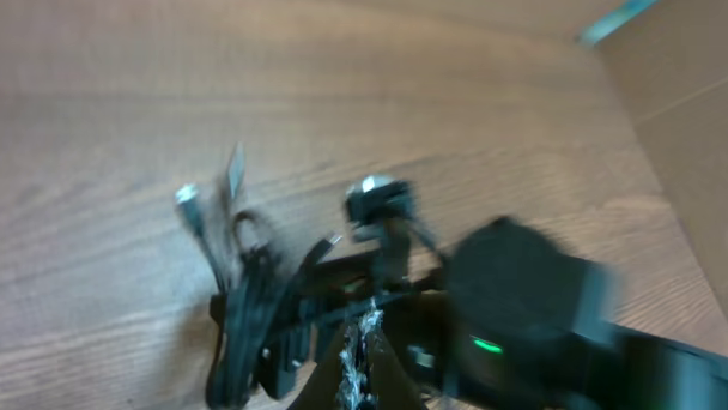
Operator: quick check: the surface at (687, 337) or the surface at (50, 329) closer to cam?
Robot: surface at (50, 329)
